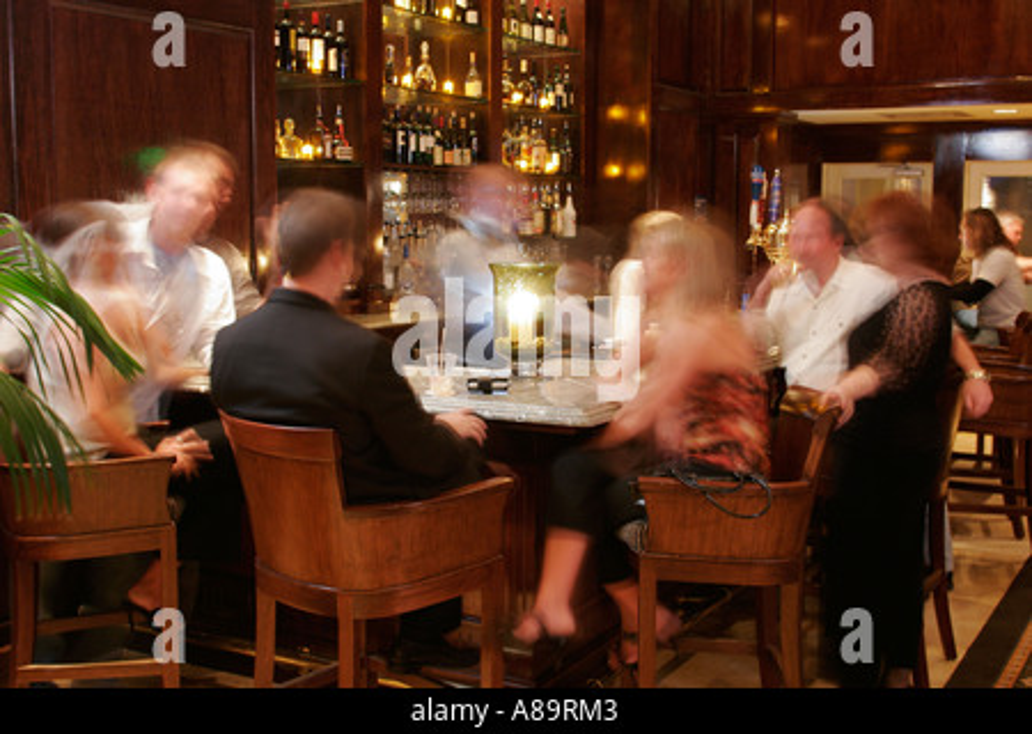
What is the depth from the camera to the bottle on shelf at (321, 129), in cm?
575.8
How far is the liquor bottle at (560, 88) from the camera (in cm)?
760.5
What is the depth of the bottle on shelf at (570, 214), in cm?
760.9
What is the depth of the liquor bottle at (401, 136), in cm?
629.7
